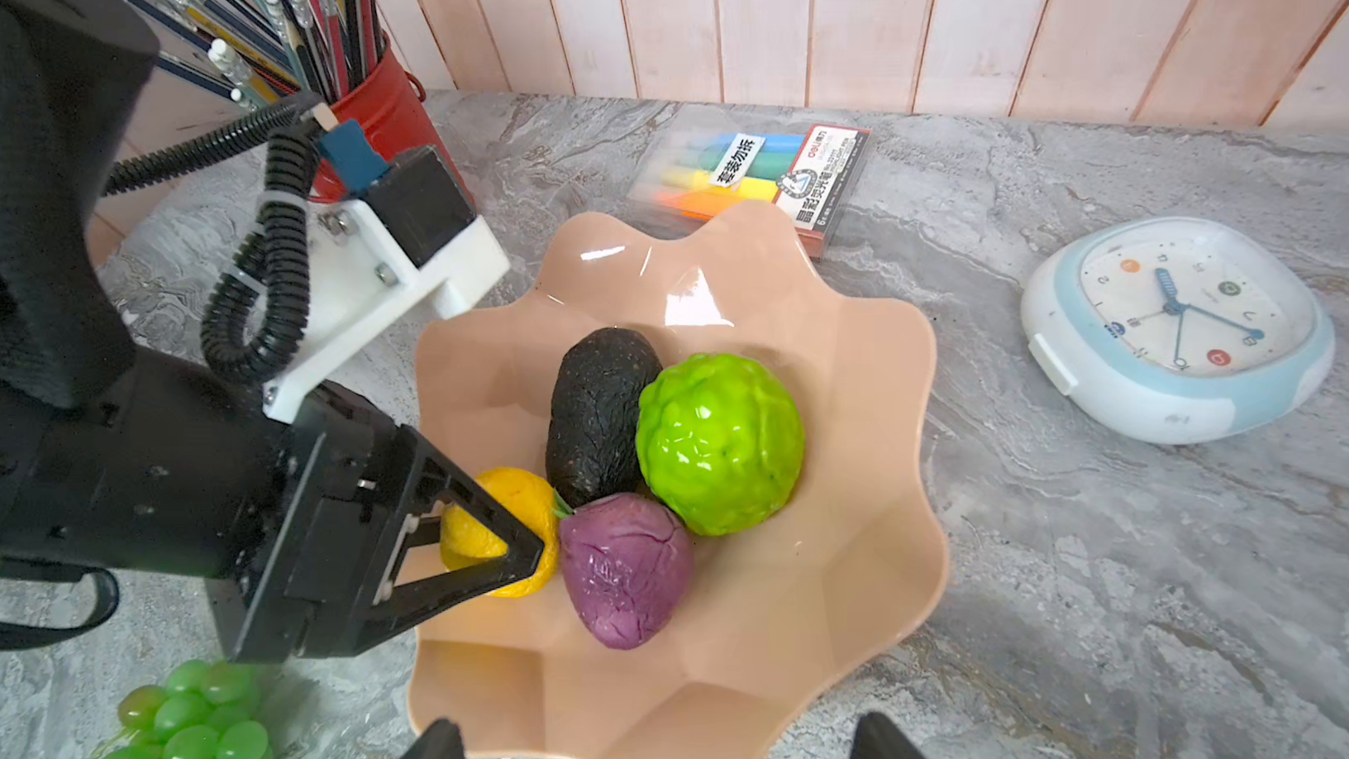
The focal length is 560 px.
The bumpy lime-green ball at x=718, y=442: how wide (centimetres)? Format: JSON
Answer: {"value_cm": 6.8}
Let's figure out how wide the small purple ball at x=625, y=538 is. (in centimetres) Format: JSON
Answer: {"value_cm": 5.2}
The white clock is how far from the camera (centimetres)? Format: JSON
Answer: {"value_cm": 23.3}
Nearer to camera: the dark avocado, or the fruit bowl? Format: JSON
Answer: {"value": "fruit bowl"}
